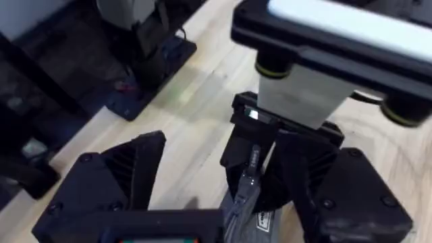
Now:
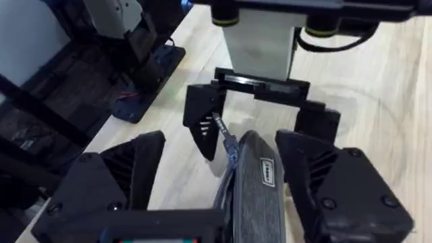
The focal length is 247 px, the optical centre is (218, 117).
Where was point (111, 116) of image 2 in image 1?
[104, 107]
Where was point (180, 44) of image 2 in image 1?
[192, 38]
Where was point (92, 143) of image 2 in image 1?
[80, 135]
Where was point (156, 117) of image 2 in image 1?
[155, 117]
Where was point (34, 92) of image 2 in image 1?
[28, 48]
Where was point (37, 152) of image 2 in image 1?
[24, 112]
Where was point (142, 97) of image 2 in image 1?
[141, 93]
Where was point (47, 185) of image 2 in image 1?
[22, 180]
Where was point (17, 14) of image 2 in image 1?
out of view
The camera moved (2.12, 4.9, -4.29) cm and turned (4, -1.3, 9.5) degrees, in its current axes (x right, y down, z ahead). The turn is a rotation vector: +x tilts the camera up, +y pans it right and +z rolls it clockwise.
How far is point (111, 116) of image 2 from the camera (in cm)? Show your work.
In image 1: (104, 107)
Lens distortion: small
With the camera's turn undone = (104, 107) rotated by (-4, 1.3, -9.5) degrees = (112, 143)
Shift in y = 143 - 116 = 27 px
Pixels from centre = 143 - 117 = 26 px
Depth = (focal length * move down - pixels from centre * move ahead) / shift = (247 * 4.9 - 26 * (-4.29)) / 27 = (1210.3 - (-111.54)) / 27 = 1321.84 / 27 = 49.0 cm
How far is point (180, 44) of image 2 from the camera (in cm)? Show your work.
In image 1: (192, 38)
Lens distortion: small
With the camera's turn undone = (192, 38) rotated by (-4, 1.3, -9.5) degrees = (187, 61)
Shift in y = 61 - 44 = 17 px
Pixels from centre = 61 - 117 = -56 px
Depth = (focal length * move down - pixels from centre * move ahead) / shift = (247 * 4.9 - (-56) * (-4.29)) / 17 = (1210.3 - 240.24) / 17 = 970.06 / 17 = 57.1 cm
